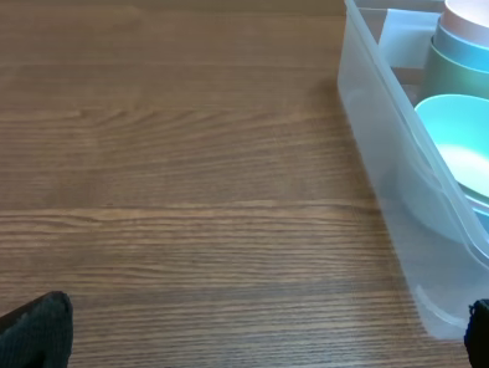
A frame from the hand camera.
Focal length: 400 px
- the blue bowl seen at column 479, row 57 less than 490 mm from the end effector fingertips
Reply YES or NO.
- YES
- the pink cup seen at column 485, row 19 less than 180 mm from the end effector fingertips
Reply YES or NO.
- NO
